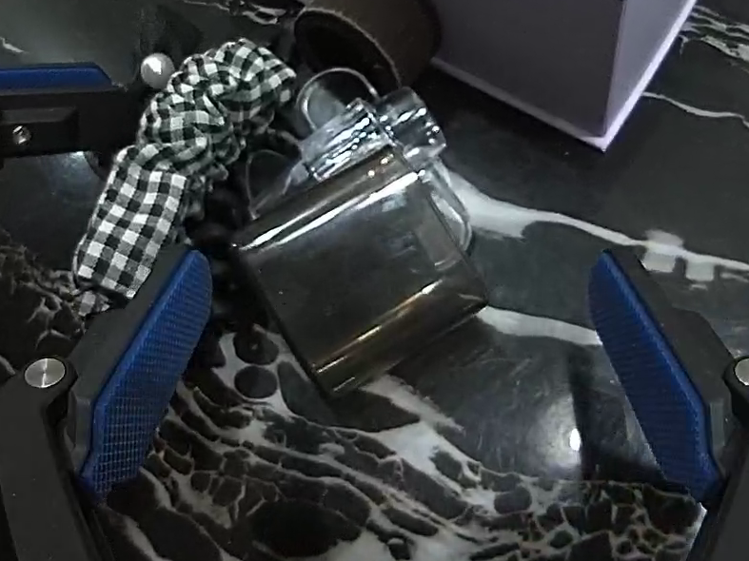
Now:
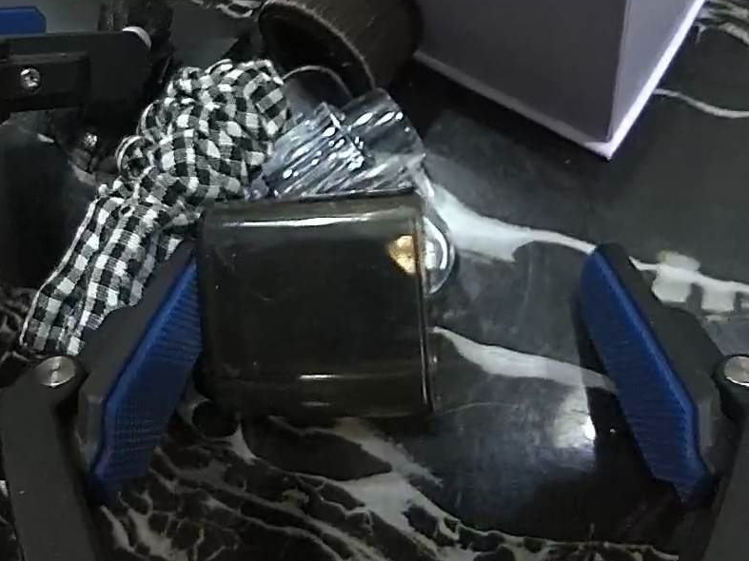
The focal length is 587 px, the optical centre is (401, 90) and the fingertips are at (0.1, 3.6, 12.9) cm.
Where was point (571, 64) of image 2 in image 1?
[571, 69]
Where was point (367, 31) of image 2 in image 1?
[397, 37]
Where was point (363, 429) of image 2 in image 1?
[393, 384]
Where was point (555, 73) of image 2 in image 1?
[556, 77]
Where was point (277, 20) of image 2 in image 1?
[314, 26]
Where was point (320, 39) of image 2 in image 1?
[353, 43]
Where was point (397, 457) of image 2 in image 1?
[424, 409]
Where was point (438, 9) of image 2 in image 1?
[453, 19]
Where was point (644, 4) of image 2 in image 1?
[637, 16]
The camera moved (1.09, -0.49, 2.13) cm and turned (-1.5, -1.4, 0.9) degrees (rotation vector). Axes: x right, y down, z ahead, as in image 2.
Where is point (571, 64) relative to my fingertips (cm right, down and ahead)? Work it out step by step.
Same point in image 1: (571, 69)
Lens distortion: too large to triangulate
Estimated depth ≈ 13.3 cm
Right of the camera = (x - centre x) * depth / focal length = (571 - 401) * 13.3 / 587 = 3.9 cm
Down from the camera = (y - centre y) * depth / focal length = (64 - 90) * 13.3 / 587 = -0.6 cm
Offset = (right, down, depth) - fingertips = (3.9, -0.6, 13.3) - (0.1, 3.6, 12.9) = (3.8, -4.2, 0.4) cm
Between the fingers? no
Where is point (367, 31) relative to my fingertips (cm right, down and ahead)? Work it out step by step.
Same point in image 1: (397, 37)
Lens distortion: small
Without the rotation = (397, 37) rotated by (1.5, 1.4, -0.9) degrees = (410, 21)
Disparity in x = 410 - 367 = 43 px
Pixels from centre = 410 - 401 = 9 px
Depth = (focal length * move right - pixels from centre * move ahead) / disparity = (587 * 1.09 - 9 * 2.13) / 43 = (639.83 - 19.17) / 43 = 620.66 / 43 = 14.4 cm
Right of the camera = (x - centre x) * depth / focal length = (367 - 401) * 14.4 / 587 = -0.8 cm
Down from the camera = (y - centre y) * depth / focal length = (31 - 90) * 14.4 / 587 = -1.4 cm
Offset = (right, down, depth) - fingertips = (-0.8, -1.4, 14.4) - (0.1, 3.6, 12.9) = (-0.9, -5.0, 1.5) cm
Between the fingers? no
